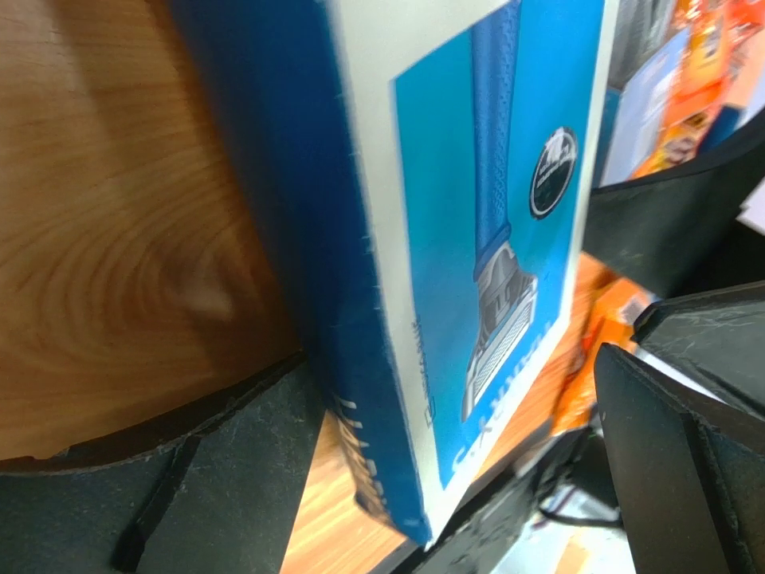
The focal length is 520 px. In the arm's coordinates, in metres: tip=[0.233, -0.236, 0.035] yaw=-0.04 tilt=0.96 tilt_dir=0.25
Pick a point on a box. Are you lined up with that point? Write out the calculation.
Box: at (409, 110)
Spot straight below the gripper: (458, 357)
Error right in the image ≈ -0.020 m
Error up in the image ≈ 0.075 m
Image right, in the arm's axes = (cos(yaw), sin(yaw)) = (cos(-0.04), sin(-0.04)) = (0.999, -0.040)
Image up, in the arm's axes = (-sin(yaw), cos(yaw)) = (0.040, 0.999)
Move = error right * image right + error up * image up = -0.020 * (0.999, -0.040) + 0.075 * (0.040, 0.999) = (-0.017, 0.076) m
New position = tip + move = (0.233, -0.236) + (-0.017, 0.076) = (0.216, -0.160) m
Length of the move = sqrt((-0.017)^2 + 0.076^2) = 0.078 m
Lined up (within 0.02 m)? 0.078 >= 0.02, so no
